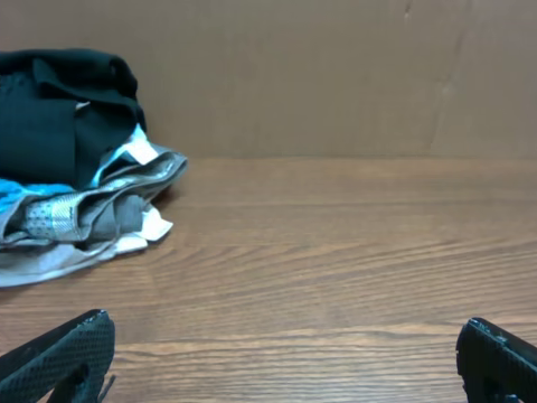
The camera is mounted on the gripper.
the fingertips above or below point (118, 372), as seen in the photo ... Above.
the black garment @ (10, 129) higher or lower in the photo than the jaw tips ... Higher.
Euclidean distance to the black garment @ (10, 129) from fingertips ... 0.32 metres.
